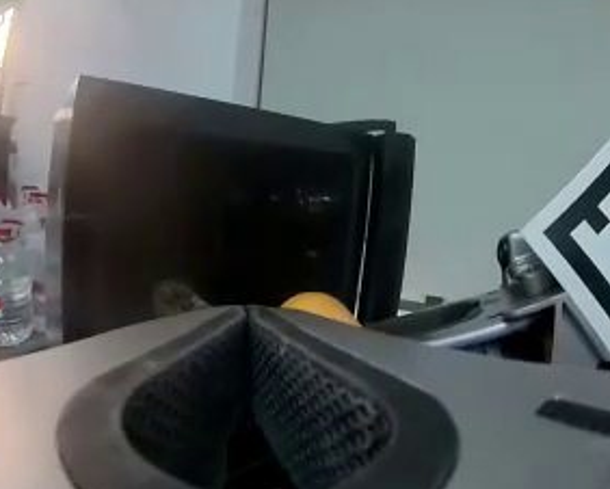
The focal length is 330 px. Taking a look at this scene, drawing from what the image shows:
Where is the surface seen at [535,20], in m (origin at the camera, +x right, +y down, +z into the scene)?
(1.119, -0.927, 1.157)

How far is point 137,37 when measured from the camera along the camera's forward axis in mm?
1524

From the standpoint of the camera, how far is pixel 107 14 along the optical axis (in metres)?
1.572

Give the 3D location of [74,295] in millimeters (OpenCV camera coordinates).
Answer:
(-190, 53, 244)

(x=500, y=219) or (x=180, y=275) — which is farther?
(x=500, y=219)

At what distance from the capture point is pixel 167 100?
253mm

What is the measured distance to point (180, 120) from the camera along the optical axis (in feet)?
0.876

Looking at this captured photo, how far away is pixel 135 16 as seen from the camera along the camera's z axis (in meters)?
1.505

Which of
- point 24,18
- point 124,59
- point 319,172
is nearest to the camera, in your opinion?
point 319,172

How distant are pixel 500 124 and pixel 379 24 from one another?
0.742 meters

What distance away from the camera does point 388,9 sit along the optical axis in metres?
1.341

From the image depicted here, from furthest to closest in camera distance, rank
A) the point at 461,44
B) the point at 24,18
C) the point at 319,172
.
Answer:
the point at 24,18 > the point at 461,44 > the point at 319,172

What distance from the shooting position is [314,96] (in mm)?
1539

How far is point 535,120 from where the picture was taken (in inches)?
50.03

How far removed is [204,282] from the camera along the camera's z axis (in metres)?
0.629

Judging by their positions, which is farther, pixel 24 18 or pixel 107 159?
pixel 24 18

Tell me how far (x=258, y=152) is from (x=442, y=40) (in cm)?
145.6

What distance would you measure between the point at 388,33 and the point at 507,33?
566 millimetres

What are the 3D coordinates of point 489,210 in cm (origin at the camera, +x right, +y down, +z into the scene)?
(82.6, -11.4, 142.2)

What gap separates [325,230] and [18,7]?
5.052 m

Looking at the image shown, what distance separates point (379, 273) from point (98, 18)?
2.438 metres

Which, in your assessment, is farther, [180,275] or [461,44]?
[461,44]

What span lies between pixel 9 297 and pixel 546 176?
2377 millimetres
